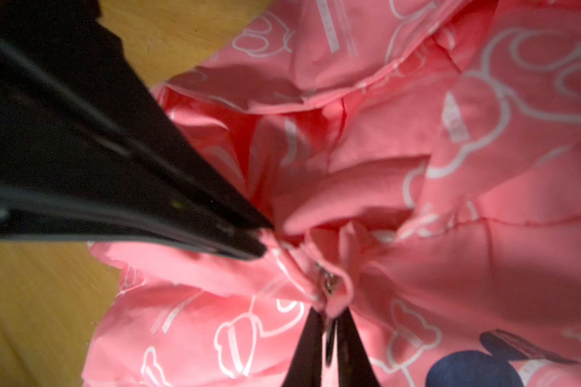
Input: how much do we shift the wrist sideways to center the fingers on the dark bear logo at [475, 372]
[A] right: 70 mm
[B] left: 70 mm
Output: [A]
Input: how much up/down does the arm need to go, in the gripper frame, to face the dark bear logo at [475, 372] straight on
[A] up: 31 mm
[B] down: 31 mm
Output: [B]
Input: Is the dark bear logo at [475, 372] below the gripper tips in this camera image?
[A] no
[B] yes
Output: [B]
